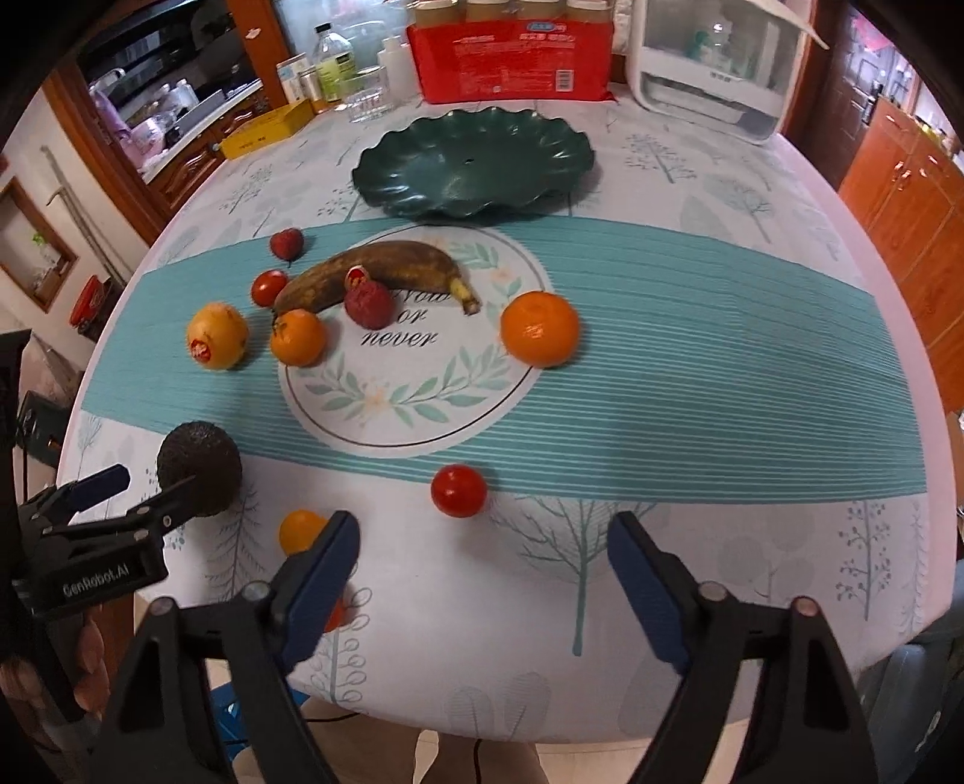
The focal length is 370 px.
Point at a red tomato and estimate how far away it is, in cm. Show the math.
Pixel: (460, 489)
Endpoints: (430, 491), (487, 491)
Apparent size = 487 - 430 = 57 px
Physical size ~ 2.9 cm
Distance from the camera = focal length * physical size / apparent size = 370 * 2.9 / 57 = 18.8 cm
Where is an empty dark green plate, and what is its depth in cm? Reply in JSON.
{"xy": [473, 163], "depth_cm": 31.3}
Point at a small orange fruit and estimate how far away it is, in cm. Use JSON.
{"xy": [299, 529], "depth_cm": 17.1}
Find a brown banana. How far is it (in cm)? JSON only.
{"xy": [379, 271], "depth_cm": 23.5}
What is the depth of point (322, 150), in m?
0.397
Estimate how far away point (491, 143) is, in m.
0.329
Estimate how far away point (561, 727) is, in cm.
14.0
